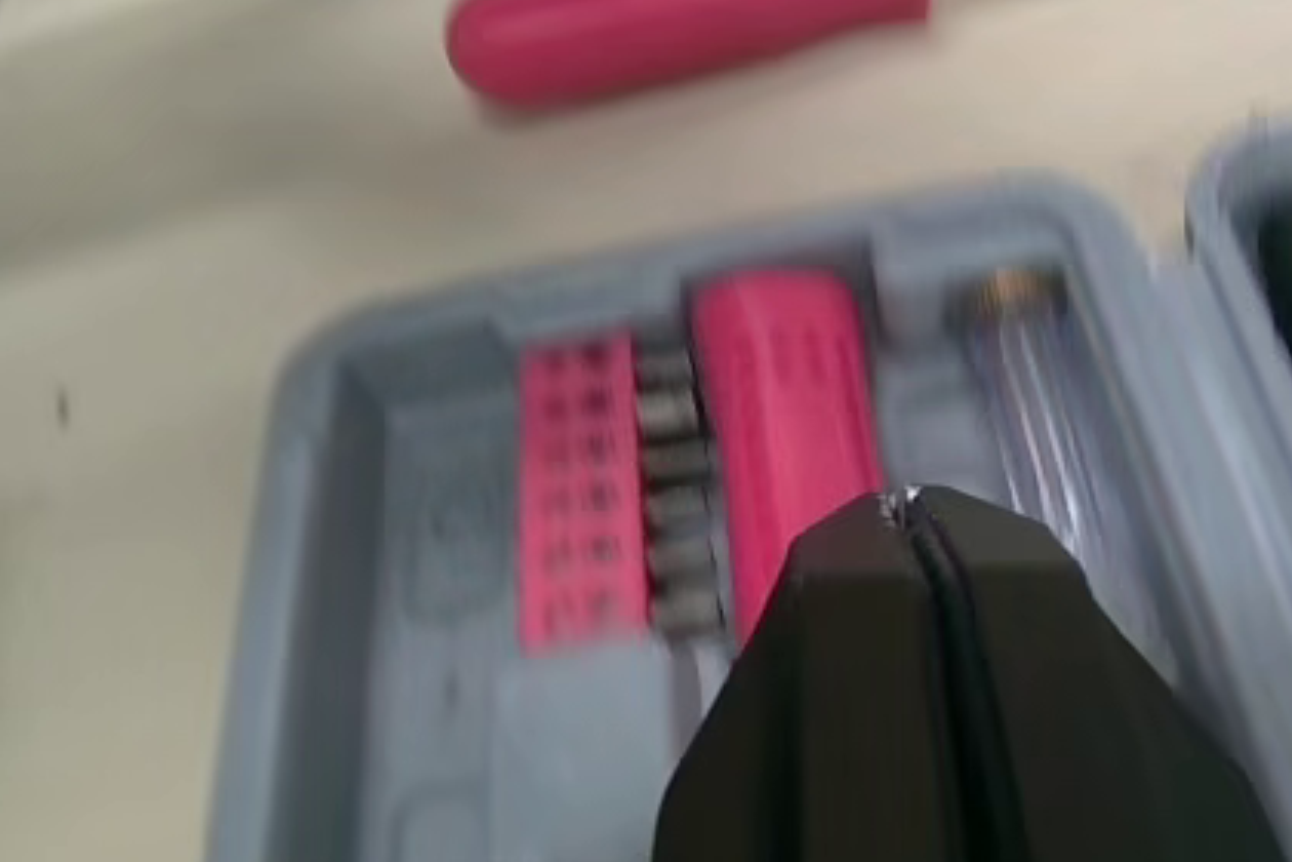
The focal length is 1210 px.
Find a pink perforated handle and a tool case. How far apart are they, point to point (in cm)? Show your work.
Pink perforated handle: at (782, 349), depth ~ 16.0 cm
Tool case: at (441, 795), depth ~ 14.9 cm
Gap across the image ~ 7.0 cm
Depth gap = 16.0 - 14.9 = 1.1 cm
Total distance = sqrt(gap across the image**2 + depth gap**2) = sqrt(7.0**2 + 1.1**2) = 7.1 cm
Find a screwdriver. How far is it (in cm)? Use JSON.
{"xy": [659, 13], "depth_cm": 21.5}
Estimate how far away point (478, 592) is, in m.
0.17
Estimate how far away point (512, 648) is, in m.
0.16
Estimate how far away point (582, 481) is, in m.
0.16
